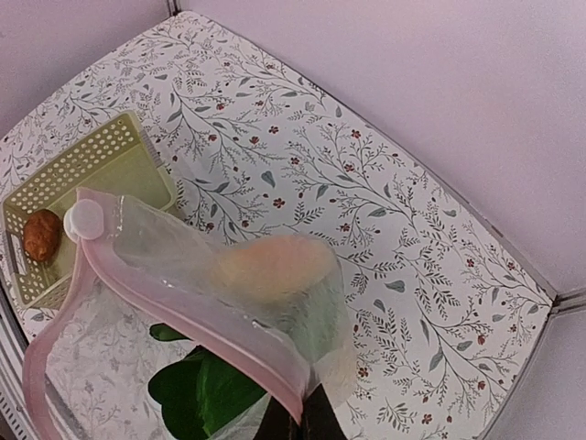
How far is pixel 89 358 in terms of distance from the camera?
1.195ft

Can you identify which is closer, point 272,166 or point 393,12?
point 393,12

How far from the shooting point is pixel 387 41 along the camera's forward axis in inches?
16.15

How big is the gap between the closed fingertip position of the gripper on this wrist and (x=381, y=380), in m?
0.36

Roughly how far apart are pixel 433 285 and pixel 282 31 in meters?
0.55

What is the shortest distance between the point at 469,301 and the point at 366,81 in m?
0.41

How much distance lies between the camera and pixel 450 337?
0.41 meters

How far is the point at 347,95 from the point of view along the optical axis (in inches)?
22.18

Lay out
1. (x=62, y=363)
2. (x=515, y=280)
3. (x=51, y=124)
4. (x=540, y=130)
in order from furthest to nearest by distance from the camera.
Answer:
1. (x=51, y=124)
2. (x=515, y=280)
3. (x=62, y=363)
4. (x=540, y=130)

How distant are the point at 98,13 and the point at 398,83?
0.73 meters

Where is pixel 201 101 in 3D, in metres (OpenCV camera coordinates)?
(-0.178, -0.225, 0.555)

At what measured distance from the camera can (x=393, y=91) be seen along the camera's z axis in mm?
477

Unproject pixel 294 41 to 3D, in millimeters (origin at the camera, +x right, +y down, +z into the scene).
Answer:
(0, -348, 550)

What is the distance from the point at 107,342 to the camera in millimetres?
378

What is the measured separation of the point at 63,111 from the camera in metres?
0.54

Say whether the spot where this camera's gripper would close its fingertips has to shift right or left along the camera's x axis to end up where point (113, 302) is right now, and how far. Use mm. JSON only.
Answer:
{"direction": "left", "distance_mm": 272}

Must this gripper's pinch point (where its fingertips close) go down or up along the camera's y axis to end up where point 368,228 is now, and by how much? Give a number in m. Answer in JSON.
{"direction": "up", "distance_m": 0.036}

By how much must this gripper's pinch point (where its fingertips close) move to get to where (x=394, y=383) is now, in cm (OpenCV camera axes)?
(13.9, 17.9, 28.7)

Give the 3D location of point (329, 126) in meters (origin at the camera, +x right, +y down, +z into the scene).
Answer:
(0.063, -0.165, 0.543)

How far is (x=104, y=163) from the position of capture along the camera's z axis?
1.580 feet

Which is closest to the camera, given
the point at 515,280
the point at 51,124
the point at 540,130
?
the point at 540,130

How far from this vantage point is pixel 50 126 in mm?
525

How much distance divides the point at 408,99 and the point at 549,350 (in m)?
0.52

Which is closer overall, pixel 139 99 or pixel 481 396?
pixel 481 396

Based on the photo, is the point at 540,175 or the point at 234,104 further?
the point at 234,104

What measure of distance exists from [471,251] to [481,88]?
262 mm

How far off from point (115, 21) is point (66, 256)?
2.024 feet
